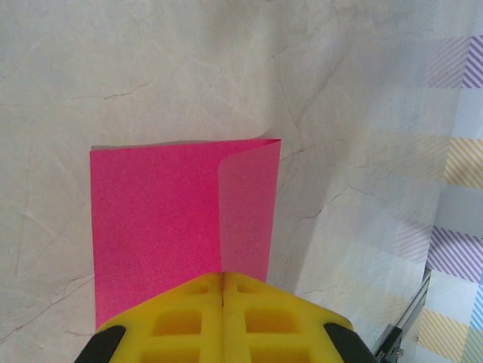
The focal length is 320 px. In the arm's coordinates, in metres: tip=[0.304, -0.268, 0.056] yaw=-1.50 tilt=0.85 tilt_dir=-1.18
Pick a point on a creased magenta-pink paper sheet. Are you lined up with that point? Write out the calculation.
Creased magenta-pink paper sheet: pixel (181, 212)
Where the gripper would land if lowered vertically: (150, 252)
Error right in the picture ≈ 0.015 m
Error up in the picture ≈ 0.011 m
Picture right, in the arm's axes = (cos(yaw), sin(yaw)) = (cos(-1.50), sin(-1.50)) = (0.071, -0.997)
Picture up, in the arm's axes = (-sin(yaw), cos(yaw)) = (0.997, 0.071)
Move = error right × picture right + error up × picture up = 0.015 × (0.071, -0.997) + 0.011 × (0.997, 0.071) = (0.012, -0.014) m
Target = tip + move = (0.304, -0.268) + (0.012, -0.014) = (0.316, -0.282) m
Distance to move = √(0.012² + (-0.014)²) = 0.018 m
Lined up (within 0.02 m)? 0.018 < 0.02, so yes
